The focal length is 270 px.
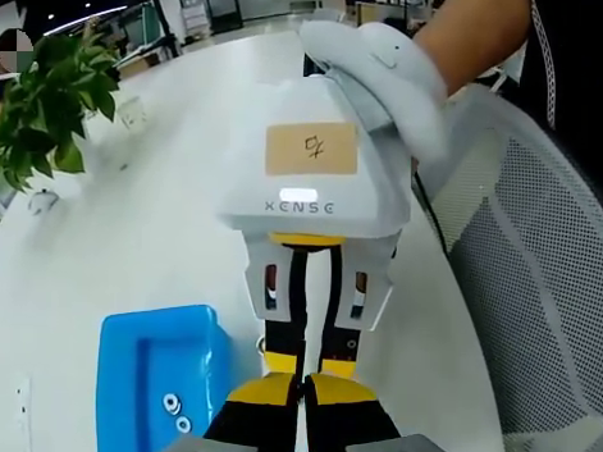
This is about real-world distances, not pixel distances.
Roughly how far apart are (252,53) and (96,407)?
45.03 inches

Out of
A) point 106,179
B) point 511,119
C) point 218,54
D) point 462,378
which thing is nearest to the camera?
point 462,378

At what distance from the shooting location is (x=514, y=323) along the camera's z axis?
0.210m

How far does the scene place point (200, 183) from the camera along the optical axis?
0.379 m

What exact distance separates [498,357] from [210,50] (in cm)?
155.7

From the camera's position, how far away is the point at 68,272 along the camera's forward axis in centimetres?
30.3

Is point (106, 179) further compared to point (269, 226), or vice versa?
point (106, 179)

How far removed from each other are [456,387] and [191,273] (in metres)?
0.292

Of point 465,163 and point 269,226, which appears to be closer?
point 269,226

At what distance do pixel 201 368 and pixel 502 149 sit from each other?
0.379 m

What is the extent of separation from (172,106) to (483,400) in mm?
838

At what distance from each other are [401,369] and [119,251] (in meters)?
0.370

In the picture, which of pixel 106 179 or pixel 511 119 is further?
pixel 106 179

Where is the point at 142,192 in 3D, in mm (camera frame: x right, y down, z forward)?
(-260, -60, 390)

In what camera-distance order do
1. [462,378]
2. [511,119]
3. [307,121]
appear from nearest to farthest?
[307,121] < [462,378] < [511,119]

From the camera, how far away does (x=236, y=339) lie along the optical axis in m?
0.228

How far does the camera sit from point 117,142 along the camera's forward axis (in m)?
0.551

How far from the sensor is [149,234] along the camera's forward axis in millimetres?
326

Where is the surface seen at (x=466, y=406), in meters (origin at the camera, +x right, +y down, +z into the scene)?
(0.145, 0.151, 0.162)

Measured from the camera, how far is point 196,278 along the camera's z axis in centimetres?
27.6

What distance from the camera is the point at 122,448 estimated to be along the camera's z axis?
0.441 ft

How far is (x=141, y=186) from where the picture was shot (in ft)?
1.319

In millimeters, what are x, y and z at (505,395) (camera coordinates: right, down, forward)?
(226, 177, 189)
